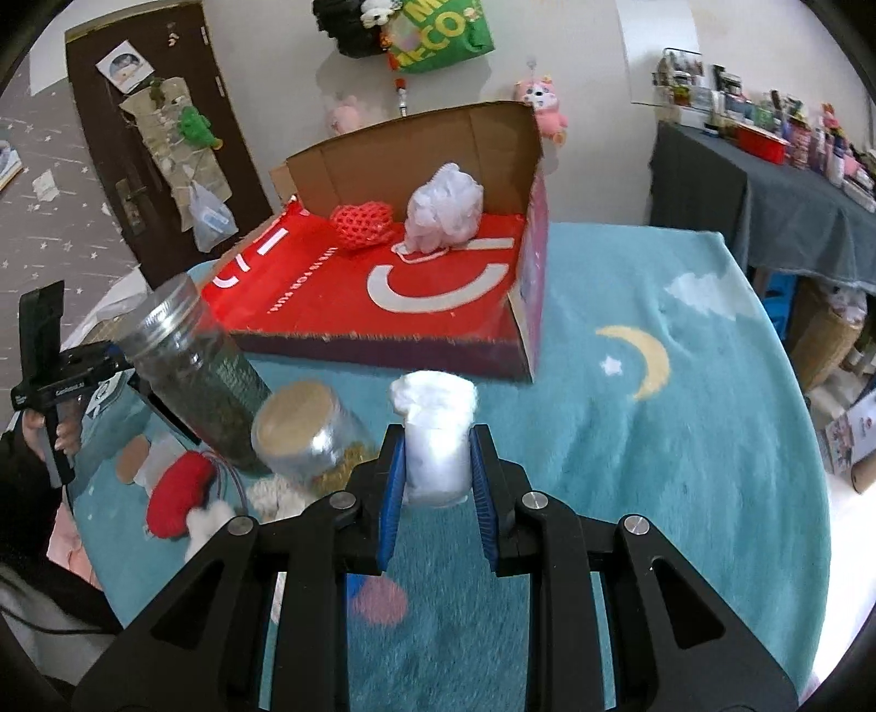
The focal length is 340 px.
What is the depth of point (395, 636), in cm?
11.0
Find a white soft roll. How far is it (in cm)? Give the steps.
Location: (436, 404)
Edges: (433, 371), (433, 506)
Apparent size = 506 - 371 = 135 px
Actual size ≈ 4.9 cm
Distance from the camera = focal length · actual size / apparent size = 340 · 4.9 / 135 = 12.3 cm
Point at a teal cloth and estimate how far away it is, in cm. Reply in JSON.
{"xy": [716, 458], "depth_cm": 12.7}
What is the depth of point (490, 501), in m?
0.079
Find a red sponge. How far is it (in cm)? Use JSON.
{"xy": [180, 491], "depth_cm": 16.4}
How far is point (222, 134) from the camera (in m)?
1.166
